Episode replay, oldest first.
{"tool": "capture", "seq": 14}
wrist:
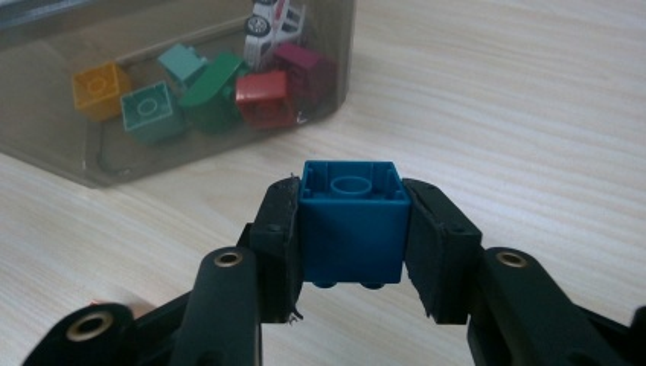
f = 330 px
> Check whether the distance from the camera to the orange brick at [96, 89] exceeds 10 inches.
no
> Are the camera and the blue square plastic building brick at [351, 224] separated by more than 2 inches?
yes
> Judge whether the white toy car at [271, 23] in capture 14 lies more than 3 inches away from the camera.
yes
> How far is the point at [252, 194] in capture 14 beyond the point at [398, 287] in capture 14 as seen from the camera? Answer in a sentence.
Compared with the point at [398, 287] in capture 14, the point at [252, 194] in capture 14 is farther from the lens by 1.3 inches.
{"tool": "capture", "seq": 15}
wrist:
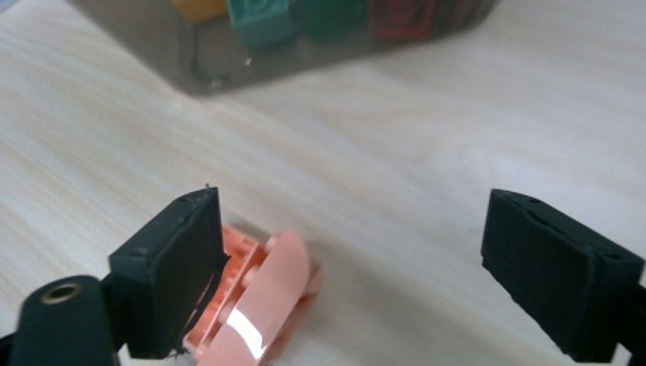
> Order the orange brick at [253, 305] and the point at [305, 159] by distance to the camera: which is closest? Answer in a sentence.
Of the orange brick at [253, 305] and the point at [305, 159], the one in front from the camera's view is the orange brick at [253, 305].
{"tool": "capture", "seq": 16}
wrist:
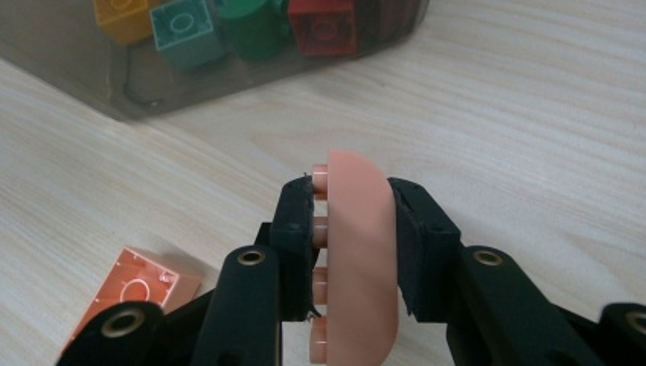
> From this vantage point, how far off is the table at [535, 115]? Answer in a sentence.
Seen from the camera, the table at [535, 115] lies at a depth of 6.5 inches.
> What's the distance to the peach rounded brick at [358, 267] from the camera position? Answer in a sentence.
The peach rounded brick at [358, 267] lies at roughly 3.4 inches from the camera.
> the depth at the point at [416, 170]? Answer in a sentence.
Seen from the camera, the point at [416, 170] lies at a depth of 6.4 inches.
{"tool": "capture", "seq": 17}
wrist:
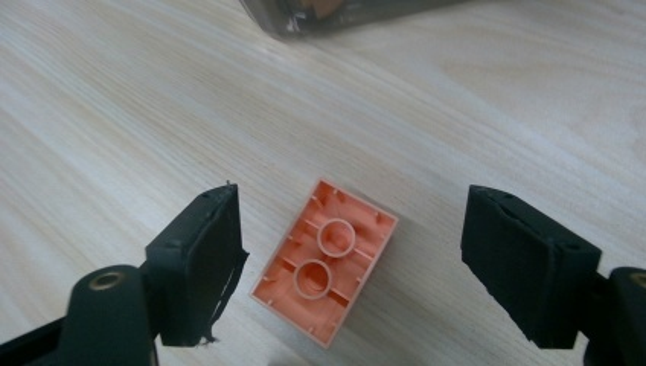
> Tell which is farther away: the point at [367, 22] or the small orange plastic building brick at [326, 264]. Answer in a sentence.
In this photo, of the point at [367, 22] and the small orange plastic building brick at [326, 264], the more distant one is the point at [367, 22].
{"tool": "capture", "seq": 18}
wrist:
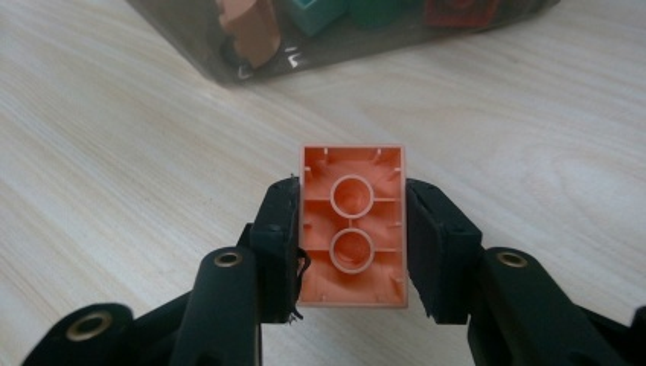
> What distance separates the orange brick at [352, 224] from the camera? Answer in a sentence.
The camera sees the orange brick at [352, 224] at a depth of 3.8 inches.
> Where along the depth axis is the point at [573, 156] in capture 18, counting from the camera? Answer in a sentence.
The distance between the lens and the point at [573, 156] in capture 18 is 5.6 inches.
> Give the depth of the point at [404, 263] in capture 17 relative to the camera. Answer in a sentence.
The point at [404, 263] in capture 17 appears at a camera distance of 5.1 inches.
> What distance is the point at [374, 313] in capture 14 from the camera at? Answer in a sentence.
Along the camera's viewing axis, the point at [374, 313] in capture 14 is 6.9 inches out.
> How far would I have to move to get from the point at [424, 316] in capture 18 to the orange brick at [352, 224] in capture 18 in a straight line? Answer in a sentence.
Between the point at [424, 316] in capture 18 and the orange brick at [352, 224] in capture 18, the distance is 2.5 inches.
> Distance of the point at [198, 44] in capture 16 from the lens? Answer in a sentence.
The distance from the camera to the point at [198, 44] in capture 16 is 5.9 inches.
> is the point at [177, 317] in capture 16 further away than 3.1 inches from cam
no
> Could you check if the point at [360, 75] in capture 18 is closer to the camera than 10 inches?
yes
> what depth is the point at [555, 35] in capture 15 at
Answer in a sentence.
The point at [555, 35] in capture 15 appears at a camera distance of 6.9 inches.
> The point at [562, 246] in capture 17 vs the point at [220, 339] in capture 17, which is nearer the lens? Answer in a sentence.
When the point at [562, 246] in capture 17 and the point at [220, 339] in capture 17 are compared by distance to the camera, the closer is the point at [562, 246] in capture 17.
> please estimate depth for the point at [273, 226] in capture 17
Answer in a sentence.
The z-distance from the camera to the point at [273, 226] in capture 17 is 5.6 inches.
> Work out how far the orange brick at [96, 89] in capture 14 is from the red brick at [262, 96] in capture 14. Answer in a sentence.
Measured in 3D, the distance from the orange brick at [96, 89] in capture 14 to the red brick at [262, 96] in capture 14 is 3.1 inches.
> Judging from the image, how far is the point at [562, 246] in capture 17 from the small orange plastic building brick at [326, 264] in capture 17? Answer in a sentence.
The vector from the point at [562, 246] in capture 17 to the small orange plastic building brick at [326, 264] in capture 17 has a length of 2.8 inches.
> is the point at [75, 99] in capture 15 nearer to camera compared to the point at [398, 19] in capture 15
no
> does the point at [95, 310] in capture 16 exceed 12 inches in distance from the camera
no
